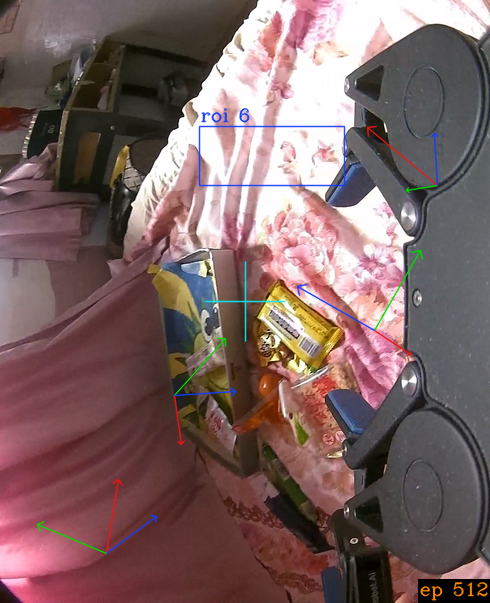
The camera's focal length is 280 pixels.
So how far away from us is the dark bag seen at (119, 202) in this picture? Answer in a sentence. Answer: The camera sees the dark bag seen at (119, 202) at a depth of 65.8 cm.
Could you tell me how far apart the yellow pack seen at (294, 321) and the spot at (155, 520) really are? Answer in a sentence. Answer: The distance from the yellow pack seen at (294, 321) to the spot at (155, 520) is 59.7 cm.
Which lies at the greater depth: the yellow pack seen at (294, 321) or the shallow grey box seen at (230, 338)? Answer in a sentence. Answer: Out of the yellow pack seen at (294, 321) and the shallow grey box seen at (230, 338), the one further from the camera is the shallow grey box.
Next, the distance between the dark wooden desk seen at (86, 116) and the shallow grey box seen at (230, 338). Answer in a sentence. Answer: Between the dark wooden desk seen at (86, 116) and the shallow grey box seen at (230, 338), the distance is 76.8 cm.
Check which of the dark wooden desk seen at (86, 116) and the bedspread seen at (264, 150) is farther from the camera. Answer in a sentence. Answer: In terms of distance to the camera, between the dark wooden desk seen at (86, 116) and the bedspread seen at (264, 150) the larger belongs to the dark wooden desk.
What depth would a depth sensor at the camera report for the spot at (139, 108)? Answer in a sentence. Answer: Measured from the camera, the spot at (139, 108) is 132.5 cm away.
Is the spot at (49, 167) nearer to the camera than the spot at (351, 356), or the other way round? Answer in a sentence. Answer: Comparing the spot at (351, 356) with the spot at (49, 167), the nearer to the camera is the spot at (351, 356).
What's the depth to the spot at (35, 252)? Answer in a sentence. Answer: The spot at (35, 252) has a depth from the camera of 66.9 cm.
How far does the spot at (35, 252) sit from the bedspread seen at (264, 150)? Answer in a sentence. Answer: The real-world distance between the bedspread seen at (264, 150) and the spot at (35, 252) is approximately 78.1 cm.
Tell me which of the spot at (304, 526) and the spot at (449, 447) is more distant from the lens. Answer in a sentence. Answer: When the spot at (304, 526) and the spot at (449, 447) are compared by camera distance, the farther is the spot at (304, 526).
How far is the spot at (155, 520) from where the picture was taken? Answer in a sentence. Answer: The spot at (155, 520) has a depth from the camera of 47.8 cm.
